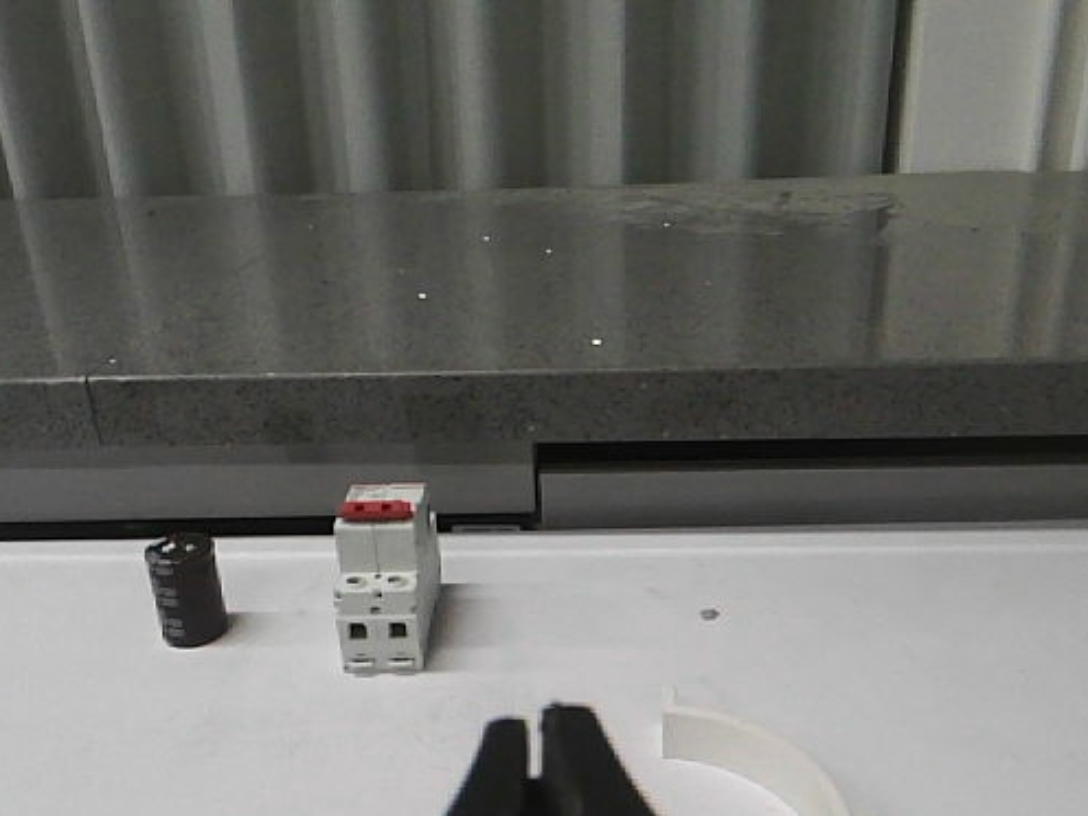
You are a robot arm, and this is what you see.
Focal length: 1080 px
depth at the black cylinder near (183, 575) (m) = 0.490
